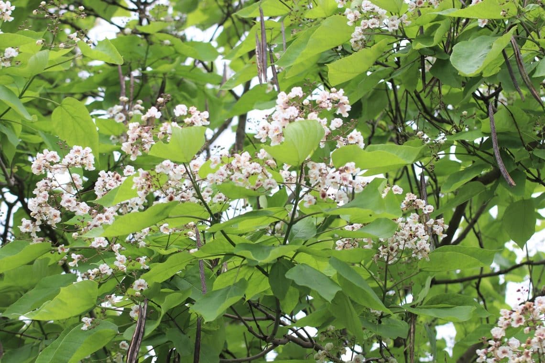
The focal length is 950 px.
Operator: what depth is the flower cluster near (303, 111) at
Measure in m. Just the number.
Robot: 2.27
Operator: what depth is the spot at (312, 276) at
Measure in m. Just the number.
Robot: 2.21
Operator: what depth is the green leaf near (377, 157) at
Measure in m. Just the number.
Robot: 2.14
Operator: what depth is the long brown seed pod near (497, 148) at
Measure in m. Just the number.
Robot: 2.47
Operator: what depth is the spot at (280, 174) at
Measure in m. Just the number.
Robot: 2.35
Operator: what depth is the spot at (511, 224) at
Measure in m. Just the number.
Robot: 3.01
